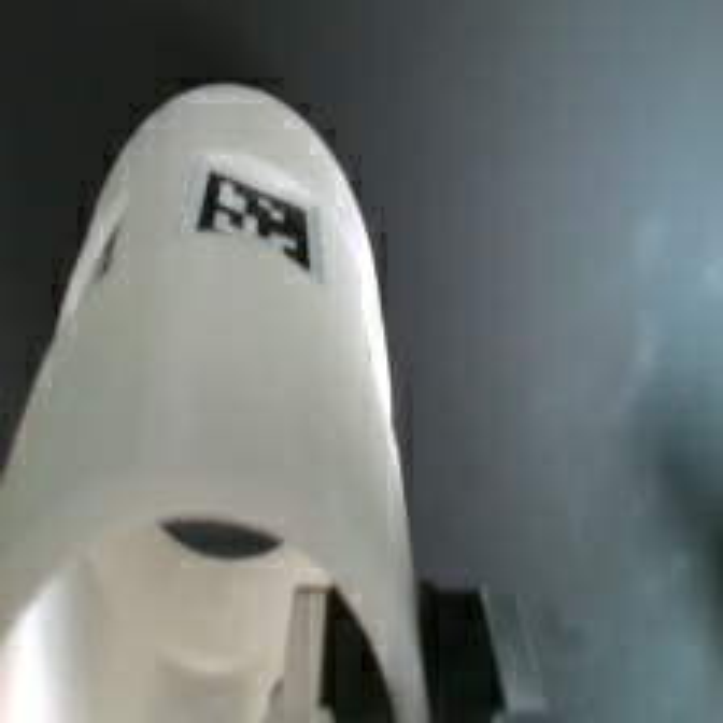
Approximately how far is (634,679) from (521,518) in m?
0.073

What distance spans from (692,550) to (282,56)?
19.6 centimetres

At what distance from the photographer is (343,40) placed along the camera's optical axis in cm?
16.2

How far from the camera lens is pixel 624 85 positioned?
0.563ft

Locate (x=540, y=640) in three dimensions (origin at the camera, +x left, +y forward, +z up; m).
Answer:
(-0.073, 0.215, -0.068)

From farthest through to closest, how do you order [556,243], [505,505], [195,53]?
[505,505], [556,243], [195,53]

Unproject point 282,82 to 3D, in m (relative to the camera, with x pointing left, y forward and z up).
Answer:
(0.027, 0.164, 0.049)

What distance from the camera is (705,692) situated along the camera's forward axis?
22.8 centimetres

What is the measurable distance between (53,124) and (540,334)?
0.169m

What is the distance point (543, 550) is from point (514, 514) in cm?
1.6

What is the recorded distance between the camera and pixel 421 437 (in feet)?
0.633

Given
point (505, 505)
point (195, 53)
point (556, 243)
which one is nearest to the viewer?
point (195, 53)

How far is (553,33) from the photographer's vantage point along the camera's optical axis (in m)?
0.167

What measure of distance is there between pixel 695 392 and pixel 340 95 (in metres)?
0.150

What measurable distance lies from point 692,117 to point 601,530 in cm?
9.3

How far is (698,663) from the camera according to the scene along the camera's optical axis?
0.735ft

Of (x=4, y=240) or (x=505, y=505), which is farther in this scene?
(x=505, y=505)

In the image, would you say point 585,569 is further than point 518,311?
Yes

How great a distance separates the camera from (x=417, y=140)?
0.170m

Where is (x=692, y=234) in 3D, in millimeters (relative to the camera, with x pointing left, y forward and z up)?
(-117, 184, 25)

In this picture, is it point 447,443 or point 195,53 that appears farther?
point 447,443

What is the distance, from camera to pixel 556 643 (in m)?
0.216

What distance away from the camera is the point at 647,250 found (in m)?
0.184
